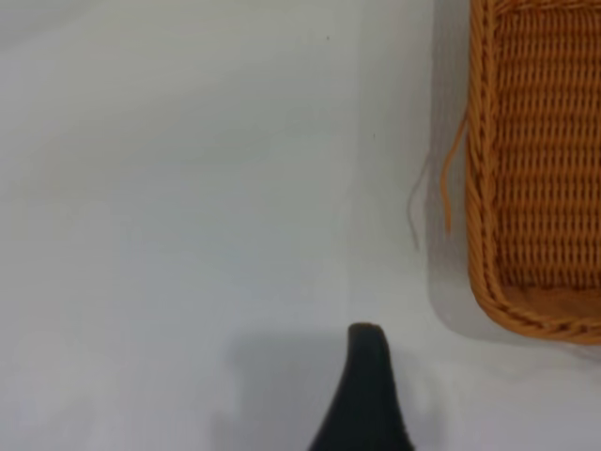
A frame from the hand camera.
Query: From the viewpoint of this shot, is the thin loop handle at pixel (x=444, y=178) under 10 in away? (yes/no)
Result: no
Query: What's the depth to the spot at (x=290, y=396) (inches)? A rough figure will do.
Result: 17 in
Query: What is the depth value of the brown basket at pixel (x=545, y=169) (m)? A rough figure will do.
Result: 0.44 m
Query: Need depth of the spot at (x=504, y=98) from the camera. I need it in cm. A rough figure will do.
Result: 46 cm
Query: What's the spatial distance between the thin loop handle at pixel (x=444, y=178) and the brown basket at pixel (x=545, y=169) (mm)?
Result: 75 mm
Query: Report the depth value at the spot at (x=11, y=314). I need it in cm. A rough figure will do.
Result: 45 cm
